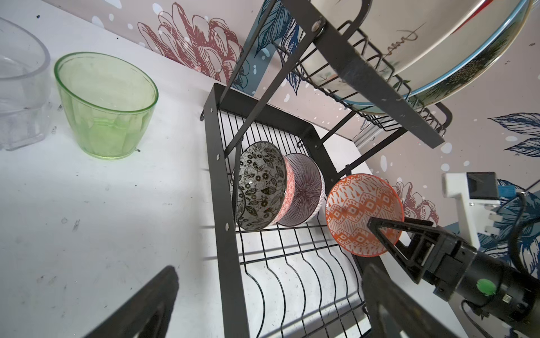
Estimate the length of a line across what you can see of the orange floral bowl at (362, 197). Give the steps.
True span ≈ 11.9 cm
Opposite edges: (343, 248), (381, 179)
Apparent span = √((381 − 343)² + (248 − 179)²) = 79 px
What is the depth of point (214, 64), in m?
0.498
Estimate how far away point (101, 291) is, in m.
0.175
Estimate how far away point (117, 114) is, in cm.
18.3
